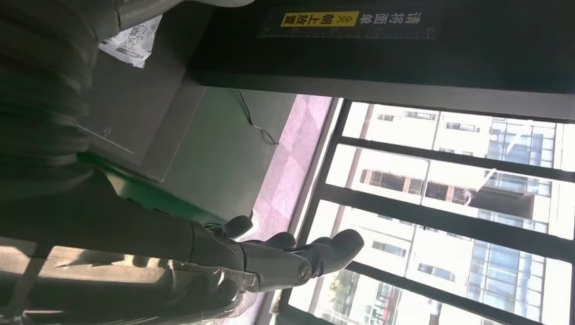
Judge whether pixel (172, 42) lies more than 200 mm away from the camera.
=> Yep.
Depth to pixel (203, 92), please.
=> 426 mm.
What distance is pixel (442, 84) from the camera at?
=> 243 mm.
